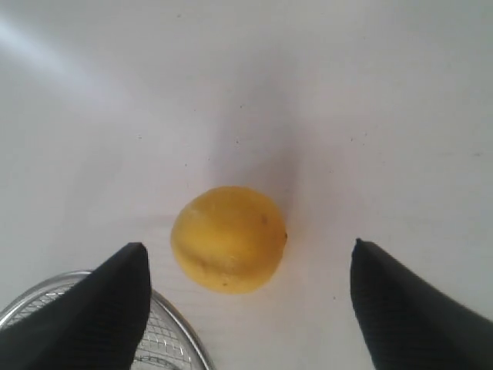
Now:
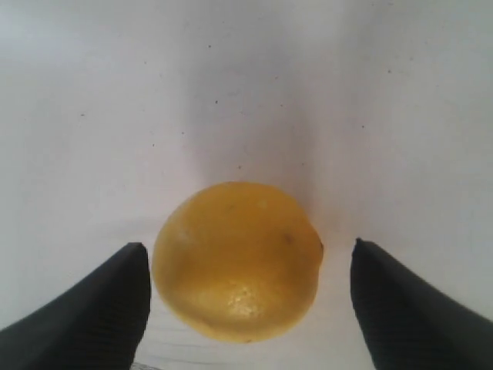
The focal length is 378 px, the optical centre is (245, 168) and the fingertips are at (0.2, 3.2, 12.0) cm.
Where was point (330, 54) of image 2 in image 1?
[316, 122]
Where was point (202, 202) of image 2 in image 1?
[212, 194]
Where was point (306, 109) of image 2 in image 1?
[294, 154]
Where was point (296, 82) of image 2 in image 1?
[291, 135]
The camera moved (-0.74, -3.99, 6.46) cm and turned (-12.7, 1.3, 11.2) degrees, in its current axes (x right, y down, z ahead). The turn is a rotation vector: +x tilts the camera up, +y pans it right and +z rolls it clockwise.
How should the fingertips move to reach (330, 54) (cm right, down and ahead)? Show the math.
Match in image 1: (316, 122)
Lens distortion: small
With the camera's turn undone = (316, 122) rotated by (12.7, -1.3, -11.2) degrees = (292, 21)
Disparity in x = 292 − 330 = -38 px
Pixels from centre = 292 − 245 = 47 px
Depth = (focal length × move right − pixels from centre × move ahead) / disparity = (378 × (-0.74) − 47 × 6.46) / (-38) = (-279.72 − 303.62) / (-38) = -583.34 / (-38) = 15.4 cm
Right of the camera = (x − centre x) × depth / focal length = (330 − 245) × 15.4 / 378 = 3.5 cm
Down from the camera = (y − centre y) × depth / focal length = (54 − 168) × 15.4 / 378 = -4.6 cm
From the fingertips = (right, down, depth) − fingertips = (3.5, -4.6, 15.4) − (0.2, 3.2, 12.0) = (3.3, -7.8, 3.4) cm
Between the fingers? no
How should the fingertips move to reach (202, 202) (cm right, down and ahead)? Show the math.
Match in image 1: (212, 194)
Lens distortion: small
With the camera's turn undone = (212, 194) rotated by (12.7, -1.3, -11.2) degrees = (201, 117)
Disparity in y = 117 − 202 = -85 px
Pixels from centre = 117 − 168 = -51 px
Depth = (focal length × move down − pixels from centre × move ahead) / disparity = (378 × (-3.99) − (-51) × 6.46) / (-85) = (-1508.22 − (-329.46)) / (-85) = -1178.76 / (-85) = 13.9 cm
Right of the camera = (x − centre x) × depth / focal length = (202 − 245) × 13.9 / 378 = -1.6 cm
Down from the camera = (y − centre y) × depth / focal length = (202 − 168) × 13.9 / 378 = 1.3 cm
From the fingertips = (right, down, depth) − fingertips = (-1.6, 1.3, 13.9) − (0.2, 3.2, 12.0) = (-1.8, -1.9, 1.9) cm
Between the fingers? no
